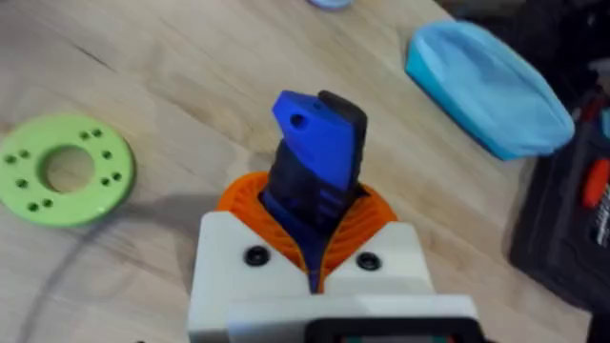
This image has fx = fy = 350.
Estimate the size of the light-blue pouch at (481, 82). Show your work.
Physical size ~ 23.1 cm
Endpoints: (424, 25), (552, 153)
Size in pixels = sqrt((552 - 424)**2 + (153 - 25)**2) = 181 px
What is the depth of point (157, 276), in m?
0.295
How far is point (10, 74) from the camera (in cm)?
27.0
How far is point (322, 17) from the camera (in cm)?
39.3
